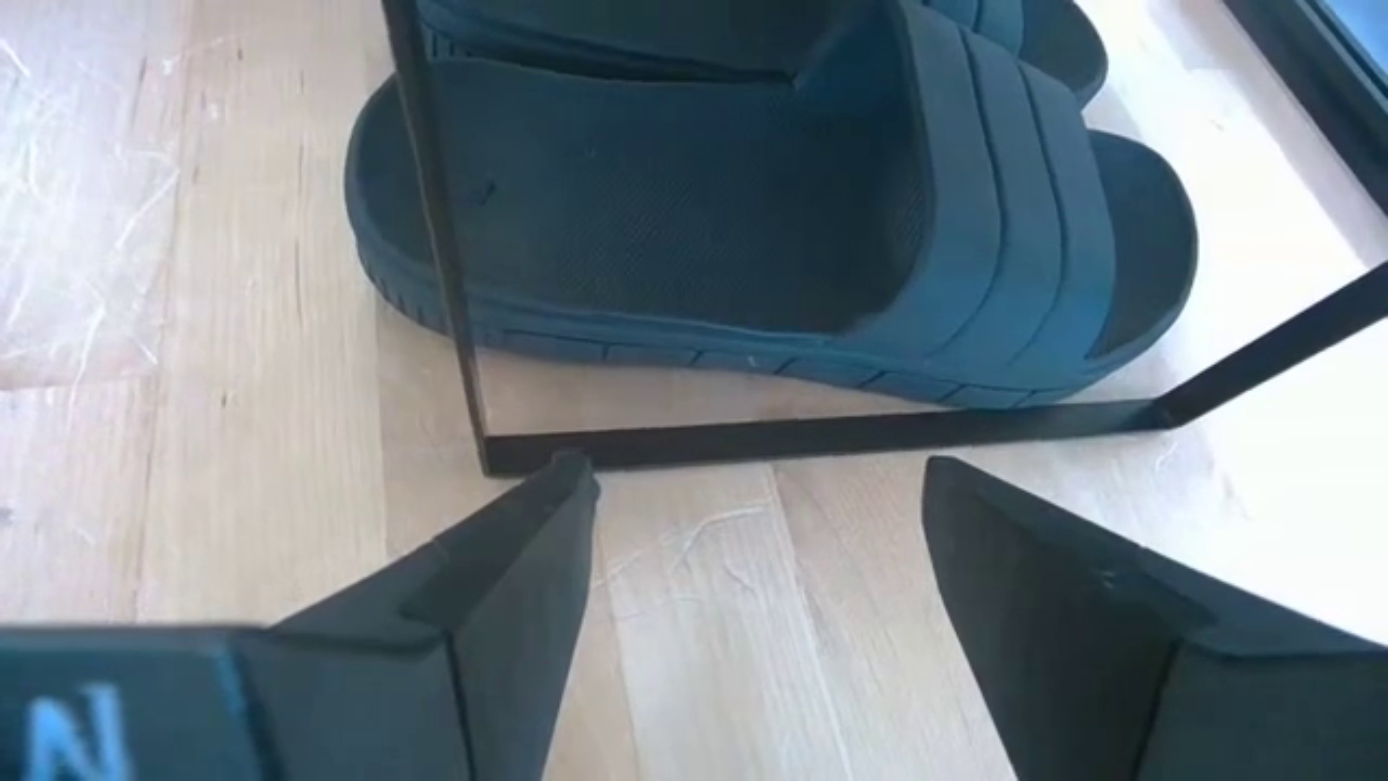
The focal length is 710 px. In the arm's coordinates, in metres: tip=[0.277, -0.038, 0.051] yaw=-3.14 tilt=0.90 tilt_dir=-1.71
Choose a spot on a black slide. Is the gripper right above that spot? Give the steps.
Black slide: at (784, 196)
Going straight down, the gripper lands at: (685, 610)
Gap right in the image ≈ 0.023 m
Gap up in the image ≈ 0.115 m
Image right, in the arm's axes = (cos(yaw), sin(yaw)) = (cos(-3.14), sin(-3.14)) = (-1.000, -0.002)
Image up, in the arm's axes = (-sin(yaw), cos(yaw)) = (0.002, -1.000)
Move = gap right × image right + gap up × image up = 0.023 × (-1.000, -0.002) + 0.115 × (0.002, -1.000) = (-0.023, -0.115) m
New position = tip + move = (0.277, -0.038) + (-0.023, -0.115) = (0.254, -0.153) m
Distance to move = √((-0.023)² + (-0.115)²) = 0.117 m
Lined up (within 0.02 m)? 0.117 ≥ 0.02, so no
